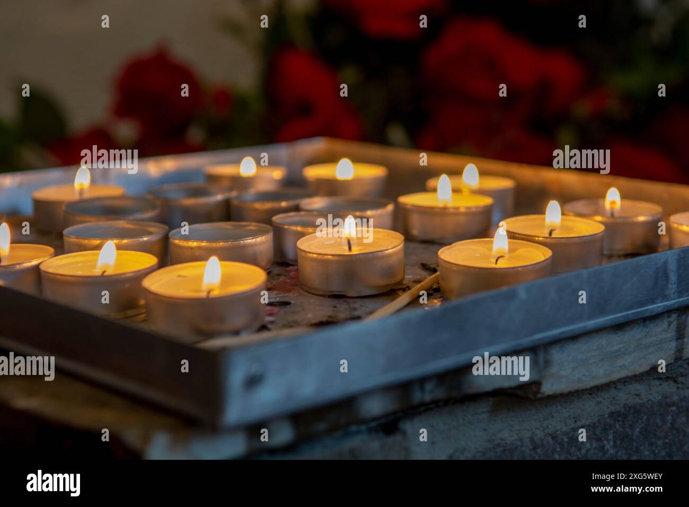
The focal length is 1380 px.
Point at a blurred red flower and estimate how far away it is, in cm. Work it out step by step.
Location: (308, 99)
Edge pixels: (272, 59), (346, 139)
Size in pixels = √((346 - 272)² + (139 - 59)²) = 109 px
Actual size ≈ 6.1 cm
Depth = focal length × actual size / size in pixels = 1380 × 6.1 / 109 = 77.2 cm
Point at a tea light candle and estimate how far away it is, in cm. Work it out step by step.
Location: (205, 298)
Edge pixels: (146, 302), (259, 295)
Size in pixels = √((259 - 146)² + (302 - 295)²) = 113 px
Actual size ≈ 3.7 cm
Depth = focal length × actual size / size in pixels = 1380 × 3.7 / 113 = 45.2 cm
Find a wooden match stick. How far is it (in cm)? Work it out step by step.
Location: (404, 298)
Edge pixels: (364, 320), (440, 275)
Size in pixels = √((440 - 364)² + (320 - 275)²) = 88 px
Actual size ≈ 3.1 cm
Depth = focal length × actual size / size in pixels = 1380 × 3.1 / 88 = 48.6 cm
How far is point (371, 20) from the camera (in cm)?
75.1
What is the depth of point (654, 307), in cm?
49.1
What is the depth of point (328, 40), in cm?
82.2
